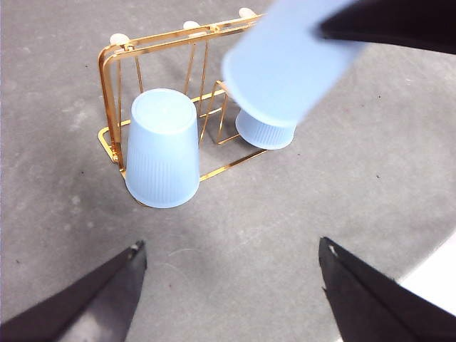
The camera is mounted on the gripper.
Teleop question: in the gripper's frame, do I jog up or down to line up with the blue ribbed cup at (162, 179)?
down
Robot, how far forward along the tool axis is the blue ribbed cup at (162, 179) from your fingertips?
191 mm
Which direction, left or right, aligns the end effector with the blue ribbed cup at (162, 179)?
left
